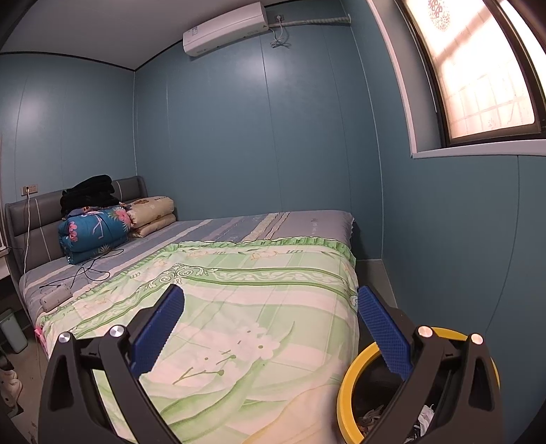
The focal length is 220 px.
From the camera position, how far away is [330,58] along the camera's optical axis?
1.416m

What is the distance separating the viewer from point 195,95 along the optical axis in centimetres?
186.9

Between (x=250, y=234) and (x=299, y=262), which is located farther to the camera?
(x=250, y=234)

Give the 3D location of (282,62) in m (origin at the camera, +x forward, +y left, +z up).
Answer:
(1.553, -0.084, 1.432)

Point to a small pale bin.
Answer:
(12, 330)

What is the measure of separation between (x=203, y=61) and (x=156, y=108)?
2.614ft

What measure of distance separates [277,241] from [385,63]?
1.157 meters

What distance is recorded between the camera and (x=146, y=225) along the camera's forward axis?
1792 mm

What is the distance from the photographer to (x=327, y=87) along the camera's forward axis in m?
1.507

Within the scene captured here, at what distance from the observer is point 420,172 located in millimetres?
724

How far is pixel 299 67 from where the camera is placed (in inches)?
59.98

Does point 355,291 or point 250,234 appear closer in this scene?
point 355,291

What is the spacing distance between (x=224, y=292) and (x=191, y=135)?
188.8 centimetres

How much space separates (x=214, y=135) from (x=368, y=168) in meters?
1.434

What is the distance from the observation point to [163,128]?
6.840ft

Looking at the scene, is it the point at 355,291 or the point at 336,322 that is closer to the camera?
the point at 336,322

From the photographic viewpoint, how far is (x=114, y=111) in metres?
1.898

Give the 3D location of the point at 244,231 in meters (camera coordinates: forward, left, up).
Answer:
(1.480, 0.193, -0.064)
